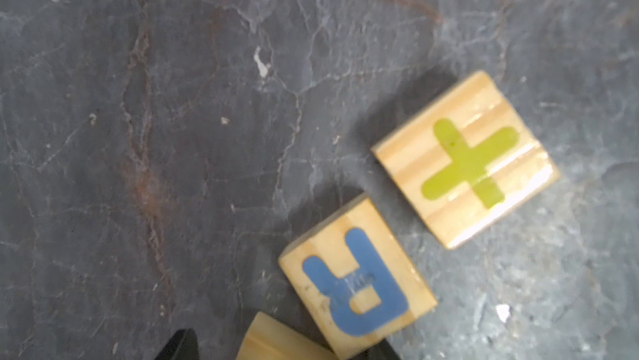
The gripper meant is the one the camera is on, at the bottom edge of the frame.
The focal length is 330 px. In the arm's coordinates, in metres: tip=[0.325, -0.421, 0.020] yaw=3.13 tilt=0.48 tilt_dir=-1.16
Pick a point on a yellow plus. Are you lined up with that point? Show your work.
Yellow plus: at (471, 158)
Spot straight below the gripper: (275, 351)
Offset right in the image ≈ 0.048 m
Offset up in the image ≈ 0.053 m
Image right, in the arm's axes = (cos(yaw), sin(yaw)) = (cos(3.13), sin(3.13)) = (-1.000, 0.012)
Image up, in the arm's axes = (-sin(yaw), cos(yaw)) = (-0.012, -1.000)
Move = offset right * image right + offset up * image up = 0.048 * (-1.000, 0.012) + 0.053 * (-0.012, -1.000) = (-0.049, -0.052) m
Target = tip + move = (0.325, -0.421) + (-0.049, -0.052) = (0.276, -0.473) m
Distance to move = sqrt((-0.049)^2 + (-0.052)^2) = 0.071 m
Lined up (within 0.02 m)? 0.071 >= 0.02, so no
